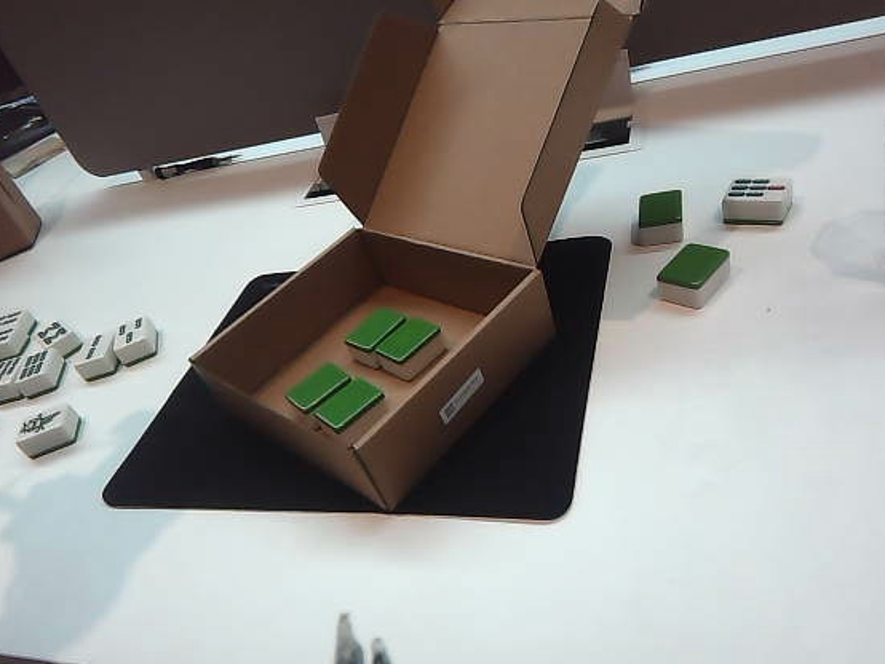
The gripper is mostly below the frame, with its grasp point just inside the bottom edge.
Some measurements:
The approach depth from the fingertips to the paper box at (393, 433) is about 12 inches.
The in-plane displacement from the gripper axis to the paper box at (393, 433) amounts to 1 inch to the left and 7 inches down.
